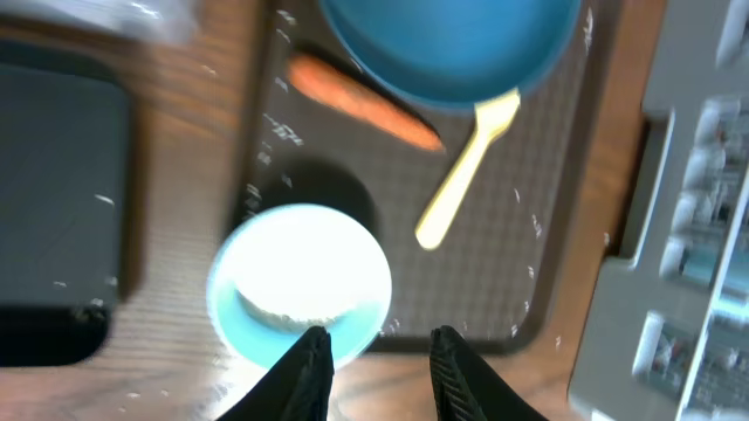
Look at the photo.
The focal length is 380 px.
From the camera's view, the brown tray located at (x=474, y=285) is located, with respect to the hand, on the right.
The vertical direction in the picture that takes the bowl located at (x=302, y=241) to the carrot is up.
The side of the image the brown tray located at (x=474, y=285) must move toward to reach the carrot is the left.
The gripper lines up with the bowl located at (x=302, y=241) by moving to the left.
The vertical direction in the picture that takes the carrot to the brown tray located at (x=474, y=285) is down.
